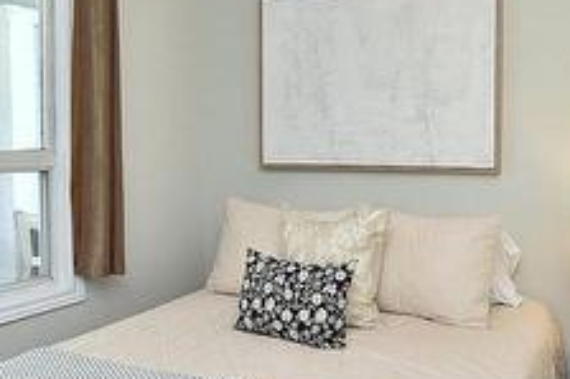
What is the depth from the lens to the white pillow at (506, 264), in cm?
256.2
